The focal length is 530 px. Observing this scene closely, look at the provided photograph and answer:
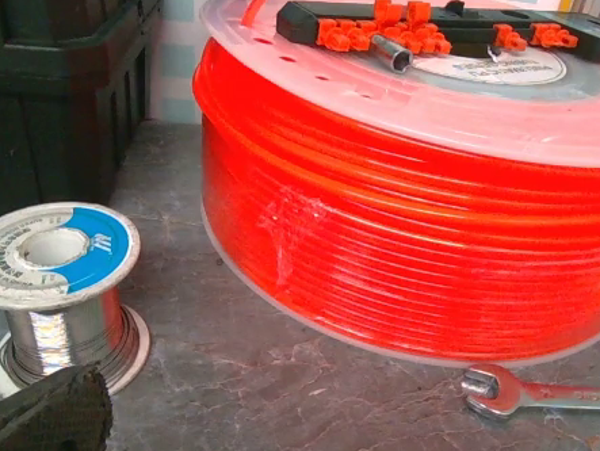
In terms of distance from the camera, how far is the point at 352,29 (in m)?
0.264

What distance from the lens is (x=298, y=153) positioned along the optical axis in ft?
0.732

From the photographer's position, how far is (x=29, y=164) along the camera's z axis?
0.295m

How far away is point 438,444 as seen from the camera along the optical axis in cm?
22.5

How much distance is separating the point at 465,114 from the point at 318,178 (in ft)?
0.222

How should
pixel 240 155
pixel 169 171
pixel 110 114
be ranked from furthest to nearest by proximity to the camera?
pixel 169 171, pixel 110 114, pixel 240 155

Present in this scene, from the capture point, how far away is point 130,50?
1.077 feet

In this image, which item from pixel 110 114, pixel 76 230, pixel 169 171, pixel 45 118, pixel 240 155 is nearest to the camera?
pixel 76 230

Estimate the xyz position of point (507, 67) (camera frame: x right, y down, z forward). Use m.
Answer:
(0.119, -0.091, 0.290)

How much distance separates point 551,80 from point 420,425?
19.5 cm

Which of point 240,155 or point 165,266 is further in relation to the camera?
point 165,266

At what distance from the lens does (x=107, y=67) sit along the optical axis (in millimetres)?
279

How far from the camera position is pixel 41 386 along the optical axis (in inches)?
3.34

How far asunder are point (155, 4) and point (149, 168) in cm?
12.4

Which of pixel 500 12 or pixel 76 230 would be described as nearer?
pixel 76 230

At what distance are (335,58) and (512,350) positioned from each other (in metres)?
0.170

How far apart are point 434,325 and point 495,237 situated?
2.18 inches

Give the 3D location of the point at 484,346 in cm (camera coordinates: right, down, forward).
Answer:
(9.0, 5.9, 25.3)

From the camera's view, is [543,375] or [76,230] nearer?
[76,230]

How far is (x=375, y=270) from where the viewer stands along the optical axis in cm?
23.6

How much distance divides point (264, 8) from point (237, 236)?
136 mm

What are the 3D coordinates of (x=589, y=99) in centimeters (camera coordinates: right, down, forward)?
(14.8, -6.4, 25.6)

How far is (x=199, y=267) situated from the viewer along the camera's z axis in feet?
0.999
